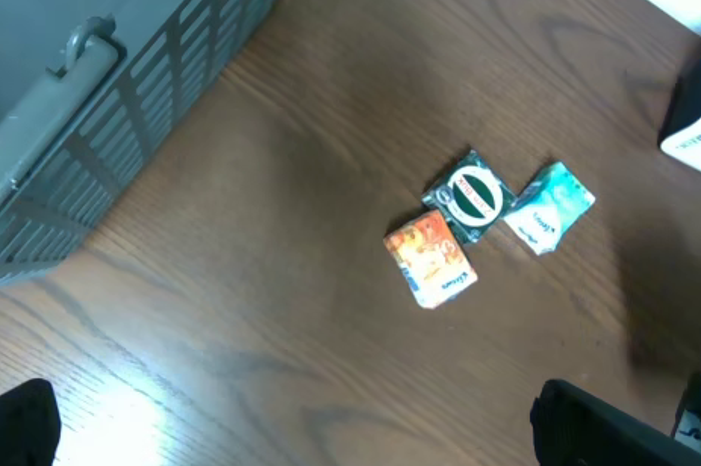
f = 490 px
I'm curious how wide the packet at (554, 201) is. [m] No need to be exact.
0.05
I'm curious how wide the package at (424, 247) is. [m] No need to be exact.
0.05
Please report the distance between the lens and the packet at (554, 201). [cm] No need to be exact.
45
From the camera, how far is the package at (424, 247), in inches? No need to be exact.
17
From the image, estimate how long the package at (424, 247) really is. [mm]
76
